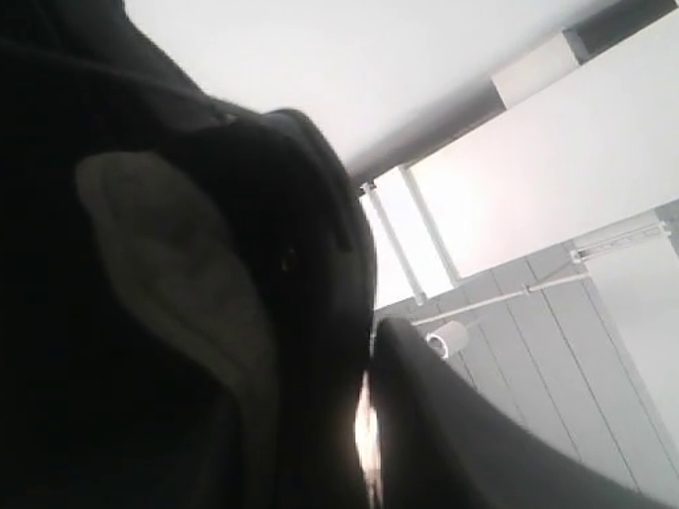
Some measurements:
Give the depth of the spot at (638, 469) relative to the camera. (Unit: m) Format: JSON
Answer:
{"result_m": 2.58}
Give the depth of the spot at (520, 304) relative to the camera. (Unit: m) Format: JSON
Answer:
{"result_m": 2.81}
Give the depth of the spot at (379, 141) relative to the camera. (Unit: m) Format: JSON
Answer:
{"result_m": 2.34}
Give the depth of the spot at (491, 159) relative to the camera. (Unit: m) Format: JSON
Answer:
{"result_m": 2.18}
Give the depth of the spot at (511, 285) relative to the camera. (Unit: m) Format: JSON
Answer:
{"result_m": 2.81}
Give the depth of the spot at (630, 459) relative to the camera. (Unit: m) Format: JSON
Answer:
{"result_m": 2.60}
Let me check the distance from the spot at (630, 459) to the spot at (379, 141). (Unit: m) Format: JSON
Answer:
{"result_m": 1.55}
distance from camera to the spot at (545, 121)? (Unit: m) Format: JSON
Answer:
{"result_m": 1.99}
